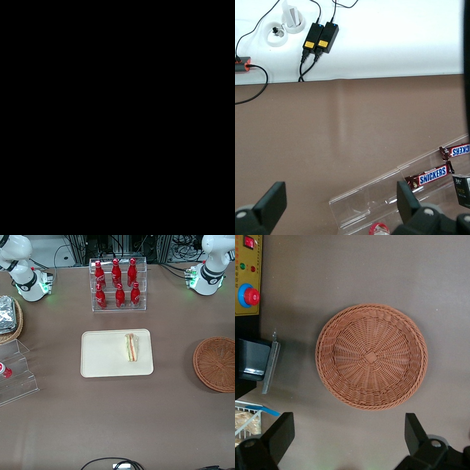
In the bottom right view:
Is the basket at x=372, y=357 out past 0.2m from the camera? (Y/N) Y.
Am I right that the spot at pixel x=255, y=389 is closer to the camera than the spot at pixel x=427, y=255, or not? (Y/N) N.
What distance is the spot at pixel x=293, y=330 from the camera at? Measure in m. Roughly 0.569m.
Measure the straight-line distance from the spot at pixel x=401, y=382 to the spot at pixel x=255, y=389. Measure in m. Roughly 0.477m.
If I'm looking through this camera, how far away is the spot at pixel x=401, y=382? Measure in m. Roughly 0.529m.
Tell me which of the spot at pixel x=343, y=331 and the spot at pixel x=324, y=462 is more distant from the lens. The spot at pixel x=324, y=462.
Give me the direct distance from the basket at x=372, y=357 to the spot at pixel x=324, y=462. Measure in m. Roughly 0.448m.
